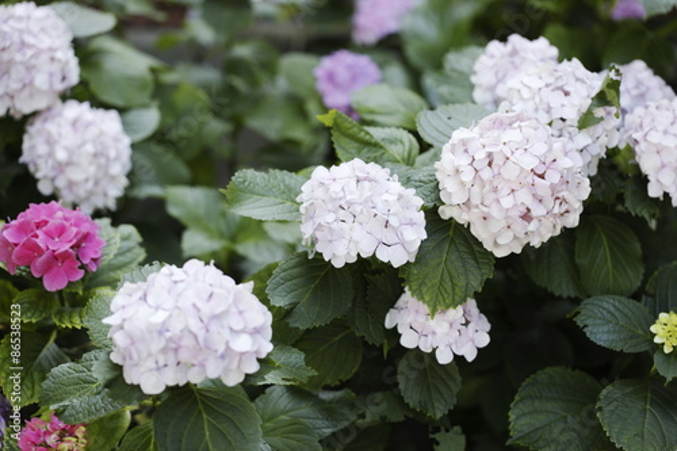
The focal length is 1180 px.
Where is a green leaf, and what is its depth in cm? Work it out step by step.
Position in the image: (308, 408)
Endpoints: (256, 401), (355, 415)
Size in the image = sqrt((355 - 256)^2 + (415 - 401)^2) = 100 px
Physical size: about 10.0 cm
Depth = focal length * physical size / size in the image = 1180 * 10.0 / 100 = 118.0 cm
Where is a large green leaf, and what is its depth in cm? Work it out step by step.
Position in the image: (447, 266)
Endpoints: (428, 308), (465, 228)
Size in the image = sqrt((465 - 428)^2 + (308 - 228)^2) = 88 px
Physical size: about 8.2 cm
Depth = focal length * physical size / size in the image = 1180 * 8.2 / 88 = 110.0 cm
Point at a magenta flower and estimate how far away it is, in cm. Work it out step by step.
Position in the image: (52, 435)
Endpoints: (19, 435), (84, 436)
Size in the image = sqrt((84 - 19)^2 + (436 - 435)^2) = 65 px
Physical size: about 6.0 cm
Depth = focal length * physical size / size in the image = 1180 * 6.0 / 65 = 108.9 cm
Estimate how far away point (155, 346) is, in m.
0.971
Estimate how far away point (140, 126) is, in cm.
146.9
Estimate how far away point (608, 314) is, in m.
1.169
